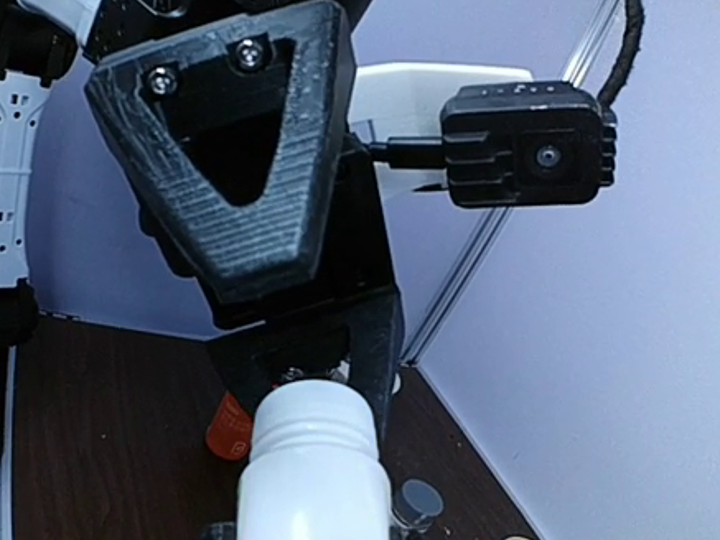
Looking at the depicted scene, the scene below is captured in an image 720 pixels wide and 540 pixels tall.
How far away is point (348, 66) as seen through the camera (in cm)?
12.5

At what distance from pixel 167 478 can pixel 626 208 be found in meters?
0.745

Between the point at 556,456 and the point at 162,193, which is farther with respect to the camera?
the point at 556,456

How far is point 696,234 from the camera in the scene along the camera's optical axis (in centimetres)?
70.6

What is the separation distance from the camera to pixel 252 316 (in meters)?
0.182

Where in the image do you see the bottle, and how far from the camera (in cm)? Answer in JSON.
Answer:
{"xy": [310, 527], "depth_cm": 8.0}

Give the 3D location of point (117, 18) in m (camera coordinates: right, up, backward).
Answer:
(-0.116, 0.122, -0.235)

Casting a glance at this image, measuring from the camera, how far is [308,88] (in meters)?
0.110

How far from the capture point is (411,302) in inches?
40.69

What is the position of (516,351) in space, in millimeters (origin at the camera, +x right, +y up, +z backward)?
(266, -137, -919)

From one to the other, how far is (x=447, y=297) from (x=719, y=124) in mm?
575

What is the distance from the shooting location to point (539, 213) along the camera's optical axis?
0.937m

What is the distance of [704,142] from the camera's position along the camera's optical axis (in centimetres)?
71.2

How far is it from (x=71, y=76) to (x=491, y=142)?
0.585 m

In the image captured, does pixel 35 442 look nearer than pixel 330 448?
No

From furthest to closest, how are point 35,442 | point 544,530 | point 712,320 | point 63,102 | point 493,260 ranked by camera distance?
point 493,260 → point 544,530 → point 712,320 → point 63,102 → point 35,442

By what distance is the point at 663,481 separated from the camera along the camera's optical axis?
2.183 feet

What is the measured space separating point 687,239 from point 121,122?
0.802 m
